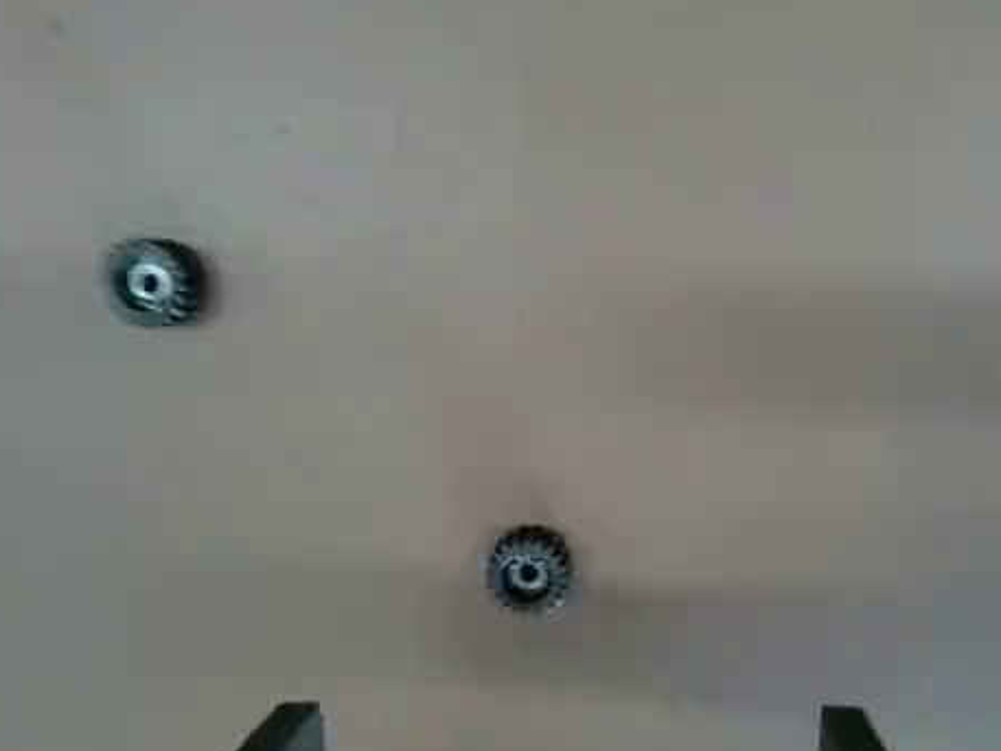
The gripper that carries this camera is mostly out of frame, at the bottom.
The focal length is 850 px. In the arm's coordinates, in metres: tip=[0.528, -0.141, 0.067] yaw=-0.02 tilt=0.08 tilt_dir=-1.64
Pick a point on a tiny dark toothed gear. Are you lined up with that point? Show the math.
Tiny dark toothed gear: pixel (533, 563)
Where the gripper would land: (595, 580)
Gap right in the picture: about -0.015 m
Gap up in the picture: about 0.008 m
Picture right, in the arm's axes = (cos(yaw), sin(yaw)) = (cos(-0.02), sin(-0.02)) = (1.000, -0.020)
Picture up, in the arm's axes = (-sin(yaw), cos(yaw)) = (0.020, 1.000)
Move = gap right * picture right + gap up * picture up = -0.015 * (1.000, -0.020) + 0.008 * (0.020, 1.000) = (-0.015, 0.008) m
Goal = tip + move = (0.528, -0.141) + (-0.015, 0.008) = (0.513, -0.133) m
Length of the move = sqrt((-0.015)^2 + 0.008^2) = 0.017 m
Lined up (within 0.02 m)? 0.017 < 0.02, so yes
